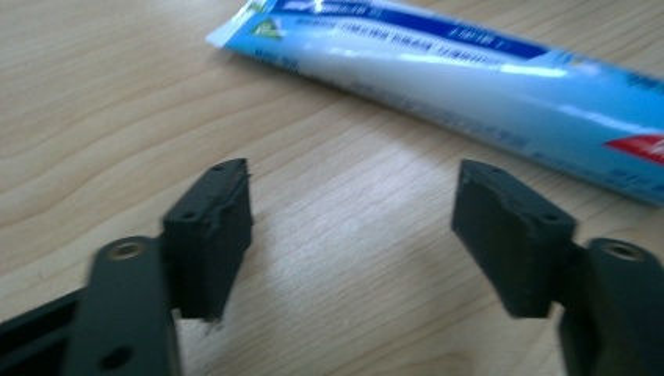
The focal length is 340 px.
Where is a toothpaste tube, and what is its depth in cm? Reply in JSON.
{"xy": [567, 110], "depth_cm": 10.8}
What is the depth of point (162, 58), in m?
0.147
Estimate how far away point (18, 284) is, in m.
0.107
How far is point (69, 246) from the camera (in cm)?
11.2
